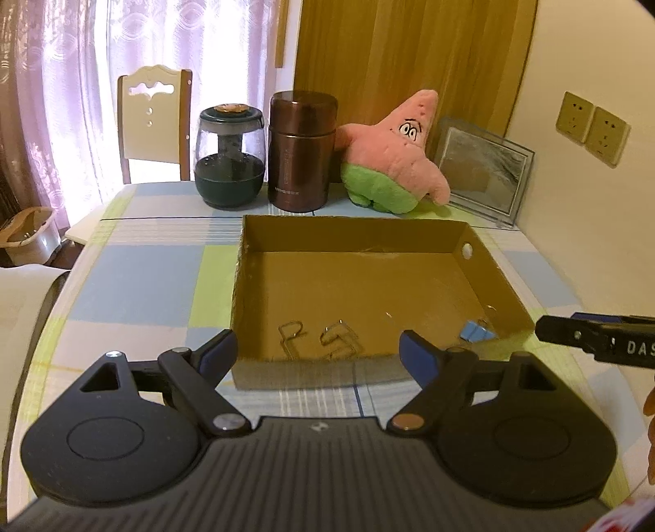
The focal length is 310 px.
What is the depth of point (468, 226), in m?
0.433
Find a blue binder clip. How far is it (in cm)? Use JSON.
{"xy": [475, 330], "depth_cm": 33.7}
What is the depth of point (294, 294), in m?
0.378
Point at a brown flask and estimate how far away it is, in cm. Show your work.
Pixel: (301, 152)
Opposite edges: (268, 150), (333, 153)
Span in pixels = sqrt((333 - 268)^2 + (153 - 150)^2) = 65 px
Physical span ≈ 10.6 cm
Distance from the camera = focal length * physical span / span in pixels = 310 * 10.6 / 65 = 50.6 cm
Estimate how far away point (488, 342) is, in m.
0.275
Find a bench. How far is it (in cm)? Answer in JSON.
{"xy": [139, 278], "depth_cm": 36.0}
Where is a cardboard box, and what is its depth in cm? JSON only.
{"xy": [352, 235], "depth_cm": 43.1}
